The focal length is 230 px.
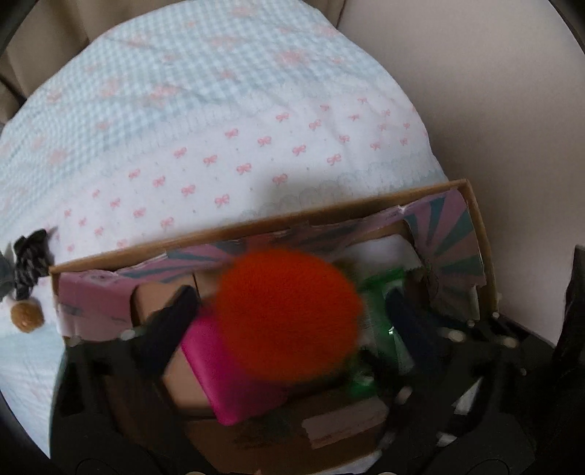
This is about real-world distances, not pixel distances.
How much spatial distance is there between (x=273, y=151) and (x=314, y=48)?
0.607 feet

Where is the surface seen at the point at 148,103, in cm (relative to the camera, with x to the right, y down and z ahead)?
(-18.9, -16.2, 22.2)

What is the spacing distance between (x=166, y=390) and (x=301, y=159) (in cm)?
26.4

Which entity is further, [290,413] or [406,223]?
[406,223]

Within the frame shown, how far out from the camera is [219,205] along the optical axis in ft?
0.607

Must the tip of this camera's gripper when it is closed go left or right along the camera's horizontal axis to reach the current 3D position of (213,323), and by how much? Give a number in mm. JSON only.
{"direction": "left", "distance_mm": 55}

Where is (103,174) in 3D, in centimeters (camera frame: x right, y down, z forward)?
(-23.1, -6.3, 20.0)

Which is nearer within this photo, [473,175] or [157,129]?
[157,129]

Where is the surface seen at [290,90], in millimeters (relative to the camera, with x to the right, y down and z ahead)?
(-1, -146, 214)

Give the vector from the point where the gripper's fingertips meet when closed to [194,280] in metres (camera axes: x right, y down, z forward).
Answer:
(-0.086, 0.014, 0.055)

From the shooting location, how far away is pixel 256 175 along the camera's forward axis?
19.0 centimetres

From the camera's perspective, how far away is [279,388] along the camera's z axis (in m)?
0.148

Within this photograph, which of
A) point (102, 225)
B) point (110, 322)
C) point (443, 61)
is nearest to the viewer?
point (110, 322)

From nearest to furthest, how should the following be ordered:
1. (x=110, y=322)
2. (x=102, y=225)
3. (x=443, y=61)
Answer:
(x=110, y=322) → (x=102, y=225) → (x=443, y=61)

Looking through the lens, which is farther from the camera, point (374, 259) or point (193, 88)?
point (193, 88)

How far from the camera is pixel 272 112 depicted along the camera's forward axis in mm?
205

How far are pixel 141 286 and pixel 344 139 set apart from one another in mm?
247

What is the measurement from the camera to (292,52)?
0.749 feet

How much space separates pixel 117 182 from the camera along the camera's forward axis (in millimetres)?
200

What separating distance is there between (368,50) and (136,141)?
1.709 ft

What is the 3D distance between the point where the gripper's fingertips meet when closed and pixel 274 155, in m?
0.118

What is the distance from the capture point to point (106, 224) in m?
0.188

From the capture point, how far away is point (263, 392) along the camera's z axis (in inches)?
5.48

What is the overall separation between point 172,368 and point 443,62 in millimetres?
590

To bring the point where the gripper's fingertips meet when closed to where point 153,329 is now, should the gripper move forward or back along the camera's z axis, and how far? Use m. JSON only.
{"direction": "back", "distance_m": 0.063}

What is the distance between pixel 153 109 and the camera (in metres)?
0.220

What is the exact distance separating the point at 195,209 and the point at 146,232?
0.058 m
